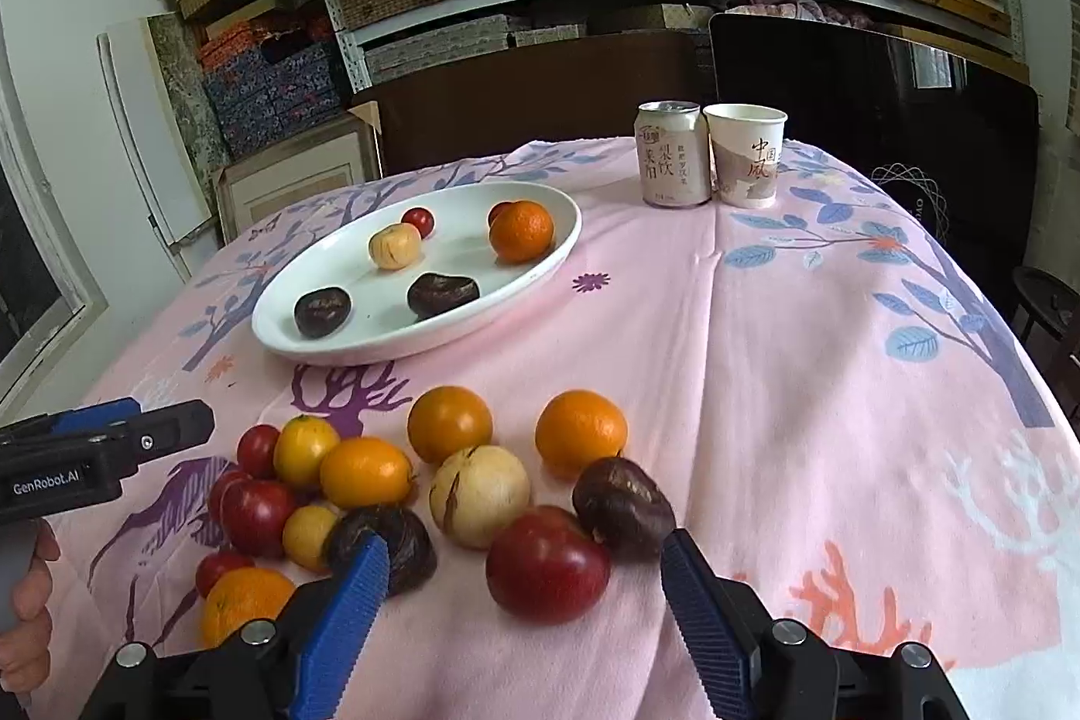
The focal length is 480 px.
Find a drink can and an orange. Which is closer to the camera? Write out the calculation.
Drink can: at (671, 129), depth ≈ 32.3 cm
Orange: at (581, 426), depth ≈ 18.4 cm
Depths: 18.4 < 32.3
Answer: orange
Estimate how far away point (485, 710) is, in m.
0.137
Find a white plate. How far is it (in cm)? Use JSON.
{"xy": [456, 207], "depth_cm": 41.4}
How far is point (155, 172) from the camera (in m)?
1.002
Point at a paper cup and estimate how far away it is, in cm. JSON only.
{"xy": [745, 133], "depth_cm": 29.9}
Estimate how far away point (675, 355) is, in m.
0.240
